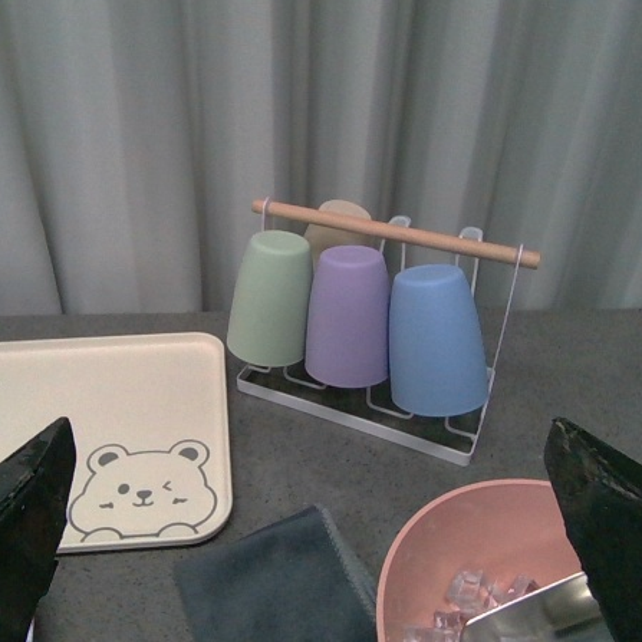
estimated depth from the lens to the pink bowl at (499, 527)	0.35m
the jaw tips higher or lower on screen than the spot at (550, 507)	higher
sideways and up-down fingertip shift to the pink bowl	right by 0.14m and down by 0.23m
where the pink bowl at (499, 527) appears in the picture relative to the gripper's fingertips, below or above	below
